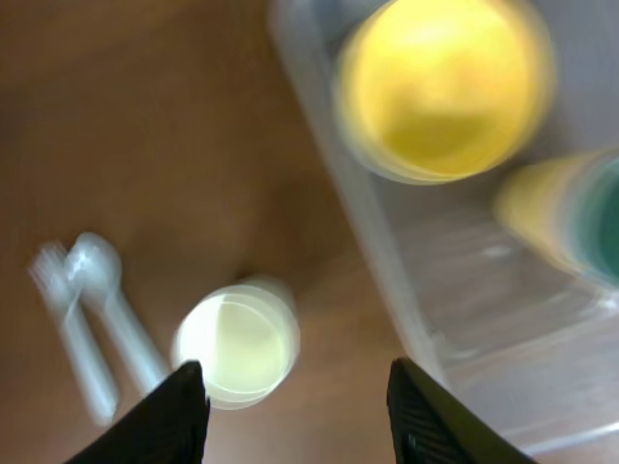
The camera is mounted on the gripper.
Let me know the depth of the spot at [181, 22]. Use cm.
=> 34.3 centimeters
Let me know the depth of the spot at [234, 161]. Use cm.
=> 35.2 centimeters
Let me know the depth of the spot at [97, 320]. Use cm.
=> 37.7 centimeters
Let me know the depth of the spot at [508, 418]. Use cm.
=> 35.6 centimeters
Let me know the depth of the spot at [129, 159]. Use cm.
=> 35.9 centimeters
